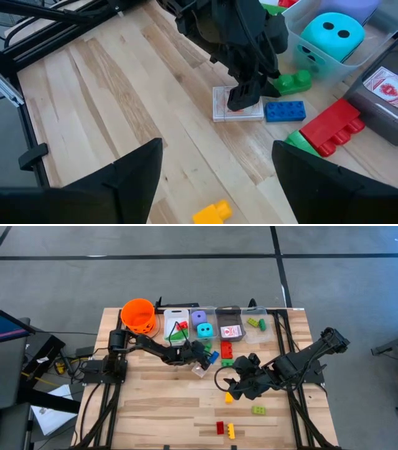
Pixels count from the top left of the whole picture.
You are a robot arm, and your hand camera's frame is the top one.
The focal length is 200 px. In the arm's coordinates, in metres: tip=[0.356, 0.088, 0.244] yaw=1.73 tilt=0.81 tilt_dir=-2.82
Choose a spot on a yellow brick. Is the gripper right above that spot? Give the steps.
Yellow brick: pixel (212, 213)
Where the gripper would land: (231, 187)
Gap right in the picture ≈ -0.031 m
Gap up in the picture ≈ -0.040 m
Picture right, in the arm's axes = (cos(yaw), sin(yaw)) = (cos(1.73), sin(1.73)) = (-0.159, 0.987)
Picture up, in the arm's axes = (-sin(yaw), cos(yaw)) = (-0.987, -0.159)
Move = gap right × picture right + gap up × picture up = -0.031 × (-0.159, 0.987) + (-0.040) × (-0.987, -0.159) = (0.044, -0.024) m
Target = tip + move = (0.356, 0.088) + (0.044, -0.024) = (0.400, 0.064) m
Length of the move = √(0.044² + (-0.024)²) = 0.050 m
Lined up (within 0.02 m)? 0.050 ≥ 0.02, so no
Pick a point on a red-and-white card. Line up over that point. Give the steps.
Red-and-white card: pixel (221, 109)
Where the gripper would land: (231, 187)
Gap right in the picture ≈ -0.009 m
Gap up in the picture ≈ 0.135 m
Picture right, in the arm's axes = (cos(yaw), sin(yaw)) = (cos(1.73), sin(1.73)) = (-0.159, 0.987)
Picture up, in the arm's axes = (-sin(yaw), cos(yaw)) = (-0.987, -0.159)
Move = gap right × picture right + gap up × picture up = -0.009 × (-0.159, 0.987) + 0.135 × (-0.987, -0.159) = (-0.132, -0.030) m
Target = tip + move = (0.356, 0.088) + (-0.132, -0.030) = (0.224, 0.058) m
Length of the move = √((-0.132)² + (-0.030)²) = 0.135 m
Lined up already (within 0.02 m)? 0.135 ≥ 0.02, so no
